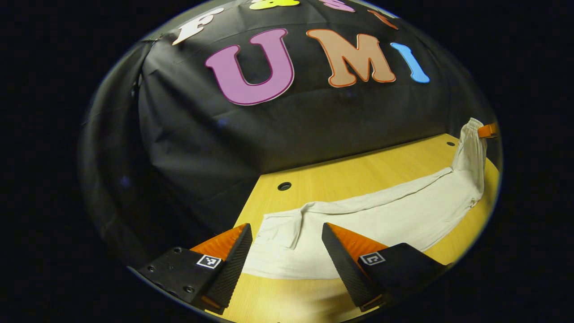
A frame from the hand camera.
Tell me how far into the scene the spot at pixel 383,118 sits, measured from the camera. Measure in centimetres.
About 46.0 cm.
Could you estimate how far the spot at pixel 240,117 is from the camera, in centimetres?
46.5 cm, roughly.
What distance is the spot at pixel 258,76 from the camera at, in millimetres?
About 379 mm from the camera.
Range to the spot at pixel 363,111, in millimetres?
I'd estimate 455 mm.
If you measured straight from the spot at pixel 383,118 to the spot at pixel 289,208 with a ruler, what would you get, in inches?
Around 20.9 in.
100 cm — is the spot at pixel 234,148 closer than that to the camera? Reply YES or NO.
YES
